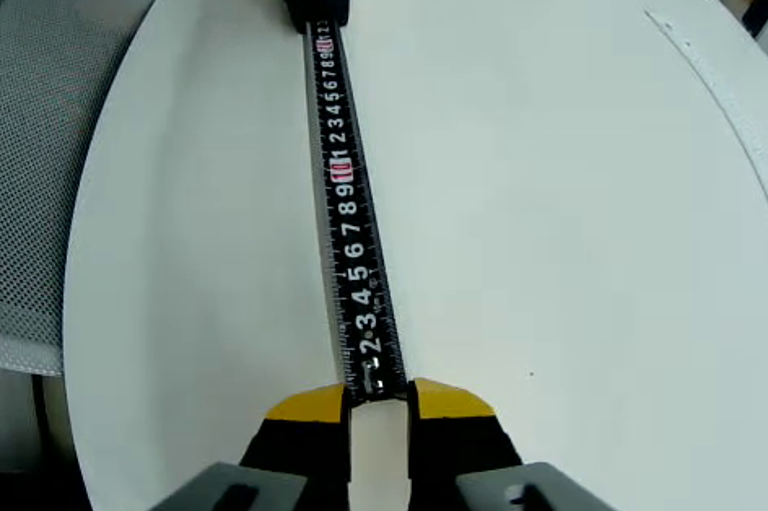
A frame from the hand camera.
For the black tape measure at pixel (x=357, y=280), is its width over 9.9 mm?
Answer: Yes
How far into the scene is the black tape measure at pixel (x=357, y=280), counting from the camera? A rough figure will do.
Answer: 13 cm
